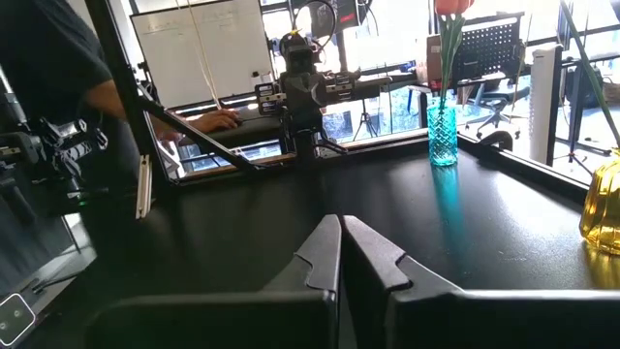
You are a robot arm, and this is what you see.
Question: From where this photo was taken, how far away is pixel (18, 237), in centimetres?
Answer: 212.6 cm

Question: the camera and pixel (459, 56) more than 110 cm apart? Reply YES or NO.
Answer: YES

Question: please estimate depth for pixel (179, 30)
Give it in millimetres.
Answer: 3058 mm

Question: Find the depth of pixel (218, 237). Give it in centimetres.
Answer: 51.4 cm

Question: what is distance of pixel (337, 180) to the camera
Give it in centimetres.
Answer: 67.1 cm

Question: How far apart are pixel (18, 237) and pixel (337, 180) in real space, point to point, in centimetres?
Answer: 256.6 cm

